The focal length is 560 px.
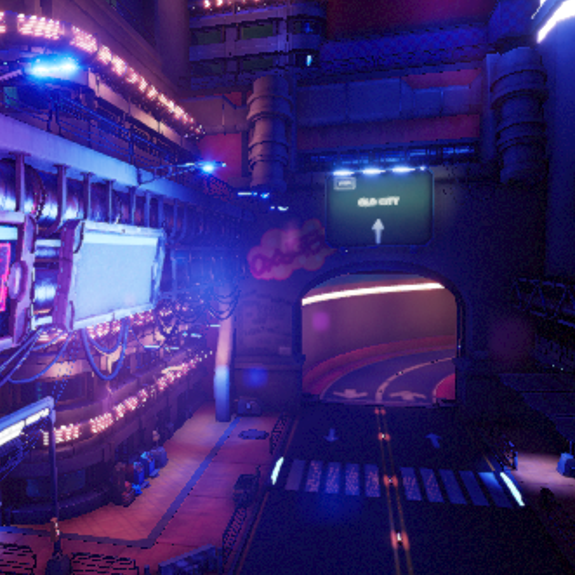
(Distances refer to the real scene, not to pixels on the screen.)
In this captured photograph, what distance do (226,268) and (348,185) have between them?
11512 millimetres

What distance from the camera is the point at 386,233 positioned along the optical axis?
4263 cm

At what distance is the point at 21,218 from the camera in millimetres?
11663

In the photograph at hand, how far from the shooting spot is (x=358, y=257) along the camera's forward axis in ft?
143

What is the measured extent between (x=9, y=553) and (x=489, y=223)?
36.7m

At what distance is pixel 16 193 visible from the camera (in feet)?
41.7

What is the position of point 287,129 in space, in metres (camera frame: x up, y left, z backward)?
(11.73, 0.28, -42.45)

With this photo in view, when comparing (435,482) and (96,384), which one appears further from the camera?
(435,482)

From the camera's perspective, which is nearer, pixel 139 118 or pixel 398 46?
pixel 139 118

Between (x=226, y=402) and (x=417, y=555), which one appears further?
(x=226, y=402)

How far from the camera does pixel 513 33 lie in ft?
152

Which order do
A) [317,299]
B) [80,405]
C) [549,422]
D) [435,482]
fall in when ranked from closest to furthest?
[80,405]
[435,482]
[549,422]
[317,299]

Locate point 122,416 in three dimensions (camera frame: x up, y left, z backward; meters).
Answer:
(-6.92, 8.93, -28.62)

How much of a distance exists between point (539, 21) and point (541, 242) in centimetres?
1621

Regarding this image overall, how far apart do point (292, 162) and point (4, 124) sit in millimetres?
31306

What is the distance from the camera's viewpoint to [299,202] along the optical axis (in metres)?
43.8

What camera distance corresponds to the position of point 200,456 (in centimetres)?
3427

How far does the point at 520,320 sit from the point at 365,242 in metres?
12.3

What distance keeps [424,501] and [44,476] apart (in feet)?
62.8

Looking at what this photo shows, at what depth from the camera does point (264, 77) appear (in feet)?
135

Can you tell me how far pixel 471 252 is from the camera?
140ft

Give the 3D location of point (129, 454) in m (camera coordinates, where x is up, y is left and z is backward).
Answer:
(-10.03, 9.56, -31.94)

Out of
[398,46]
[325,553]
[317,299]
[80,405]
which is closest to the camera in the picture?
[325,553]
